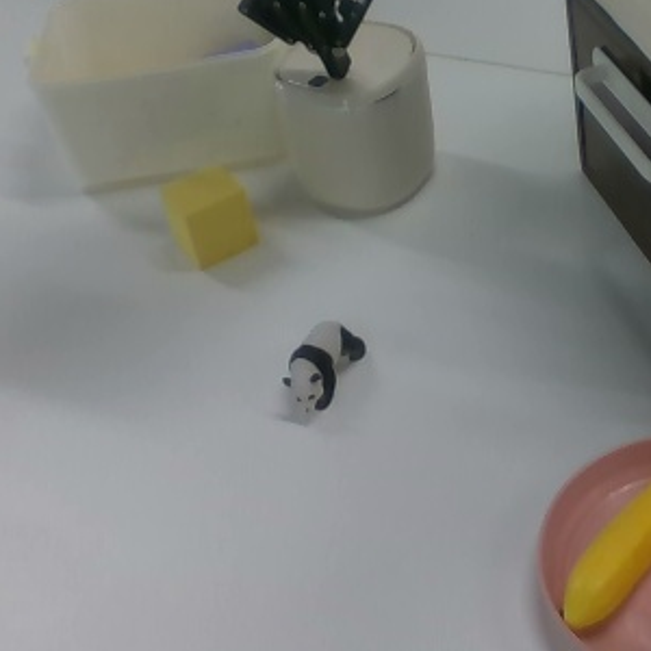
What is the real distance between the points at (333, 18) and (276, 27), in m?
0.051
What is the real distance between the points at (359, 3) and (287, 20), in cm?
7.1
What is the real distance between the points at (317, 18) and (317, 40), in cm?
3.2
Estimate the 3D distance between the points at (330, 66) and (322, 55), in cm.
1.5
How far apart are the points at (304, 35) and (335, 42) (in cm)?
2.9
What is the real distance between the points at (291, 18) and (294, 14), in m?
0.005
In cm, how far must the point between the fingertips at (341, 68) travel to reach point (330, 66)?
1.9
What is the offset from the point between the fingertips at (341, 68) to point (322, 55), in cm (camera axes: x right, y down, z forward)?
-1.5, -1.0, -2.7
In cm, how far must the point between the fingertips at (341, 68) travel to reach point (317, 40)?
5.3
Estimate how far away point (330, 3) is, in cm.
108.6
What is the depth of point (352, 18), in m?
1.087
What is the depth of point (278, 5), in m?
1.096
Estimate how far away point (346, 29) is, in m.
1.103
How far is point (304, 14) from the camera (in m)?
1.094
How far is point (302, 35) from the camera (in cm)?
113.3
